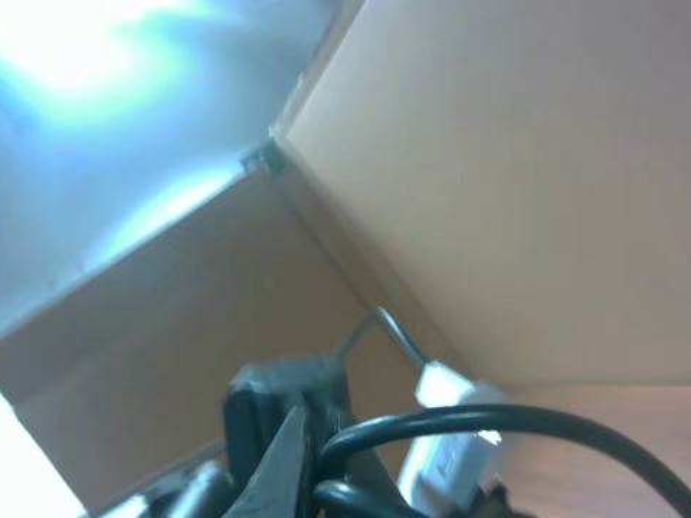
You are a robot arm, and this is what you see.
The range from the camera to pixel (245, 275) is one thousand eleven millimetres.
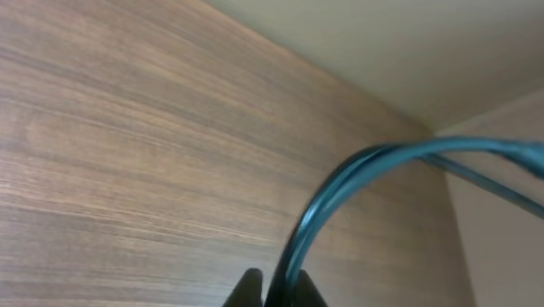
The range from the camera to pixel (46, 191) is three hundred fifty-three millimetres.
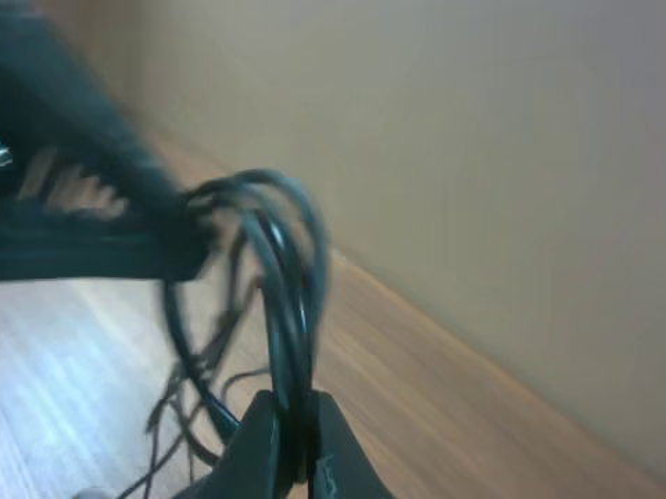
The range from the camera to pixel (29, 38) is one hundred two millimetres.
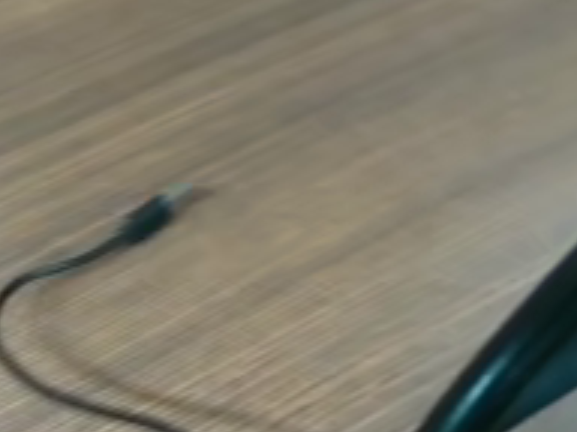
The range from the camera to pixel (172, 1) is four hundred sixteen millimetres.
